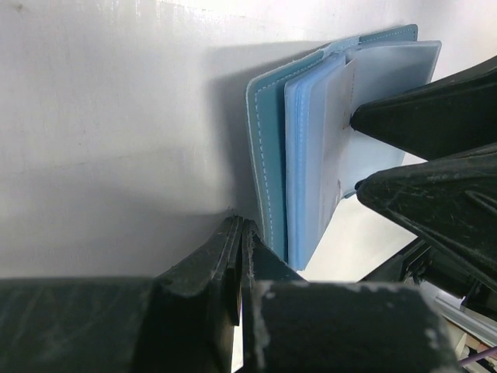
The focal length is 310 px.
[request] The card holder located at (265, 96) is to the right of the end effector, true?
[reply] Yes.
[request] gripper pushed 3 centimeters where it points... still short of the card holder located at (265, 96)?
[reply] No.
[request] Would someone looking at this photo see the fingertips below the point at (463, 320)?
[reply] No.
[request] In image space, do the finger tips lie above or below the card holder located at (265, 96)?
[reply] Below.
